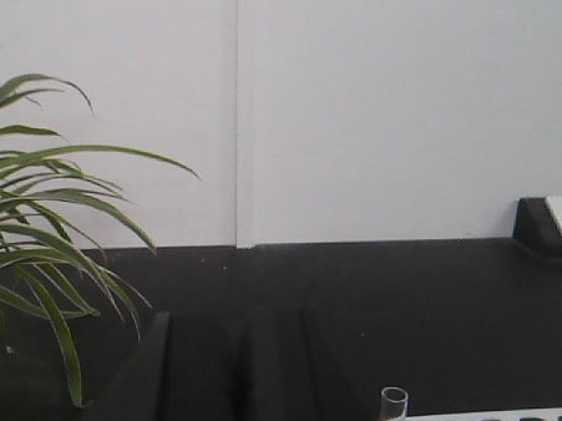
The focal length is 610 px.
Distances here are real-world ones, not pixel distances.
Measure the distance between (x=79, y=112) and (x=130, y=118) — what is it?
0.234 ft

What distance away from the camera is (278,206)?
0.95m

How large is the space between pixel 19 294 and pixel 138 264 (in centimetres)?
17.2

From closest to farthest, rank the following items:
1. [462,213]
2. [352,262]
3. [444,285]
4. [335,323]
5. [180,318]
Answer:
[180,318], [335,323], [444,285], [352,262], [462,213]

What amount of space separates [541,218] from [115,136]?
0.65 meters

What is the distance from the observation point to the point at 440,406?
0.60 meters

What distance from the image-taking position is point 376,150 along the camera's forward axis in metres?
0.94

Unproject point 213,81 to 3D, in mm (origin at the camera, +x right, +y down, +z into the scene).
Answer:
(-95, -183, 867)

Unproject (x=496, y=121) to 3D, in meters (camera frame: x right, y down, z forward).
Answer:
(0.322, -0.134, 0.957)

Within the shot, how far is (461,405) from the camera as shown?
0.61 metres

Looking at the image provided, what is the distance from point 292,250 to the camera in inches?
37.06

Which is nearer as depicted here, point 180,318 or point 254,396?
point 254,396

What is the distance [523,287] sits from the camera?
2.809 feet

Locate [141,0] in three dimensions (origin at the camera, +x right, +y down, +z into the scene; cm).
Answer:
(-18.7, -28.3, 81.6)

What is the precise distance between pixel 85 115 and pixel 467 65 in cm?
55.6

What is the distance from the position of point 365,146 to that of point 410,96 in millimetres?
96

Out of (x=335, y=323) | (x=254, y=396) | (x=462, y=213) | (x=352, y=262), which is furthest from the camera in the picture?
(x=462, y=213)

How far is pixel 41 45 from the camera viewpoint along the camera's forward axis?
81.2 cm

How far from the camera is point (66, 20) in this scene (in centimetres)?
80.8

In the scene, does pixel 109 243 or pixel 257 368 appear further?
pixel 109 243

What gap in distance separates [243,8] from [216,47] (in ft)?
0.21

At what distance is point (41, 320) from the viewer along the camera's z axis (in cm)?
71.6

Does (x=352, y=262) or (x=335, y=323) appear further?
(x=352, y=262)
